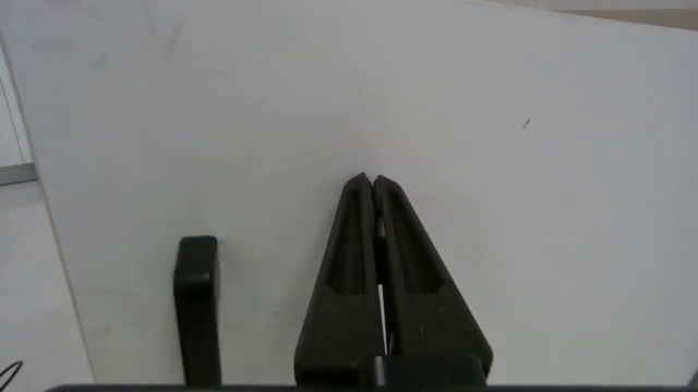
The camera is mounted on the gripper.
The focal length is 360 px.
the surface at x=21, y=265 or the surface at x=58, y=344 nearer to camera
Answer: The surface at x=58, y=344
Next, the distance between the surface at x=58, y=344 and the surface at x=35, y=331.
Answer: 10.0 cm
The surface at x=35, y=331 — depth?
Answer: 94.8 cm
Does the surface at x=34, y=276 sit beyond the 70 cm mark from the camera?
Answer: Yes
